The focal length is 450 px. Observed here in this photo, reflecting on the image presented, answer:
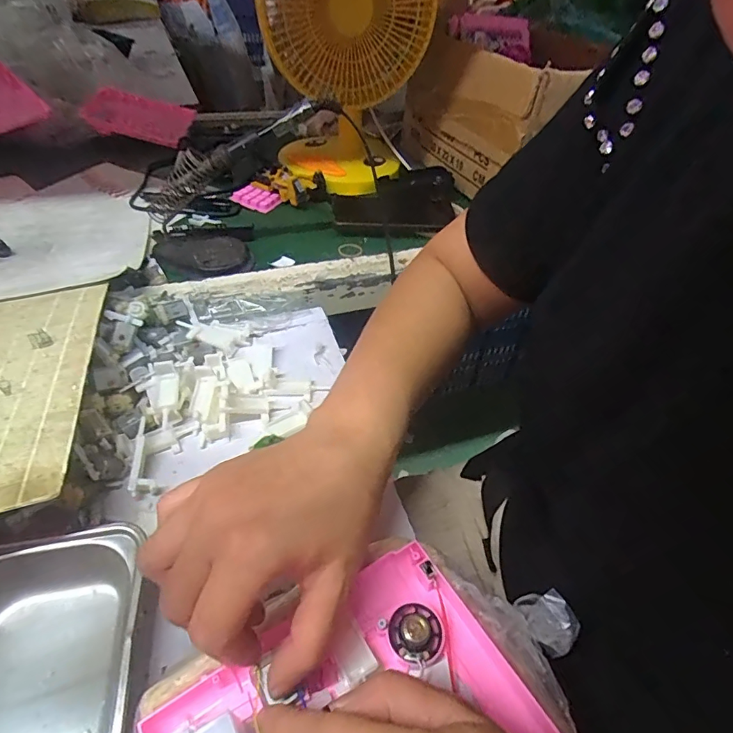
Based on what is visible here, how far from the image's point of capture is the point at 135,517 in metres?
0.32

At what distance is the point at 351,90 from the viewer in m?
0.60

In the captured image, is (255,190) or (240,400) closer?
(240,400)

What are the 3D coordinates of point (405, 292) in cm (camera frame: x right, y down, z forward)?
(3.2, -6.0, 36.5)

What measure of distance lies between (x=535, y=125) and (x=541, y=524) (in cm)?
46.7

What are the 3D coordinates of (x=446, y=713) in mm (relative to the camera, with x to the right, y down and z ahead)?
(32, 139, 181)

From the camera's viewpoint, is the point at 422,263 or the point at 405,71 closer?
the point at 422,263

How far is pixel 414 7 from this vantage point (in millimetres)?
562

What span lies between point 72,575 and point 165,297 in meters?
0.28

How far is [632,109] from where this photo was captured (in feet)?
0.73

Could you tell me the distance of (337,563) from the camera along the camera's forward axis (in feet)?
0.68

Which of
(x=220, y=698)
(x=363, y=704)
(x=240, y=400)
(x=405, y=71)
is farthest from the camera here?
(x=405, y=71)

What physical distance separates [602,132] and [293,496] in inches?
9.42

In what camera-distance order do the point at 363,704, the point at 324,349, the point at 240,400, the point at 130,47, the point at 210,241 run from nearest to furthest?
the point at 363,704 < the point at 240,400 < the point at 324,349 < the point at 210,241 < the point at 130,47

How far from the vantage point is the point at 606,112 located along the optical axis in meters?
0.23

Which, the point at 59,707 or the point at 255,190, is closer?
the point at 59,707

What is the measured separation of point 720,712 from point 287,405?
33.8cm

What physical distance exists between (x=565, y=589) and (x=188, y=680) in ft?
0.82

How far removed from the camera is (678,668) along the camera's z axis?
0.27 metres

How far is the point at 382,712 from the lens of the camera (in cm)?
18.4

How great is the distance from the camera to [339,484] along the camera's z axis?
0.21 metres

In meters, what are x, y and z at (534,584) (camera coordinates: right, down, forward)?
(0.124, 0.161, 0.334)

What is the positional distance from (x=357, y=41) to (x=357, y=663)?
0.65 m
